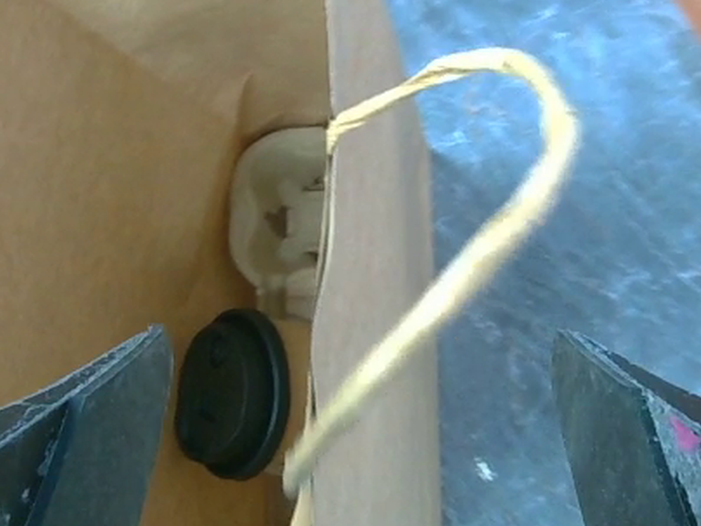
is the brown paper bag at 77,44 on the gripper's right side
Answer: no
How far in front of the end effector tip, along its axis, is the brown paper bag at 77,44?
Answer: Around 154 millimetres forward.
